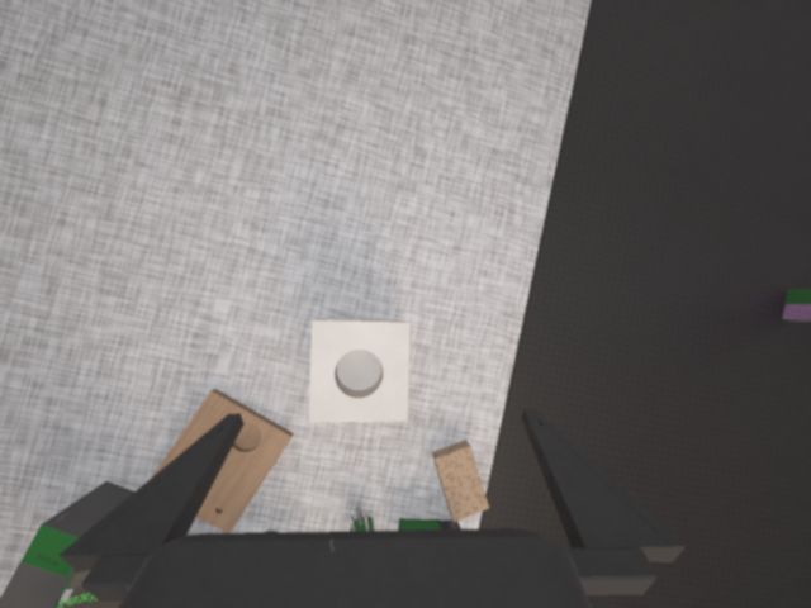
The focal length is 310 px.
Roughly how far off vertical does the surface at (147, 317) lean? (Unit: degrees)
90
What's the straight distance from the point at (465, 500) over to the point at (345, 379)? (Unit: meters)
0.176
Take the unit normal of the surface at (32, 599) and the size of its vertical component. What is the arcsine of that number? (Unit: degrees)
90
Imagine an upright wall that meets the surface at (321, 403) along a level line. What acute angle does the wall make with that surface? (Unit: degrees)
90
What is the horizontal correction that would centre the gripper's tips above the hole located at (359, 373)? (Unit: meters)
0.015
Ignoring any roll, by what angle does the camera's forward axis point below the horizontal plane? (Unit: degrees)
82
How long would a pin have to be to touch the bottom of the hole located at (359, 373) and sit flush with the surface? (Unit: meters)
0.025
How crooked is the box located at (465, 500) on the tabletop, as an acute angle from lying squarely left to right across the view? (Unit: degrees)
73
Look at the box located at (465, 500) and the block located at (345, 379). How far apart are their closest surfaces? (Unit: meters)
0.066
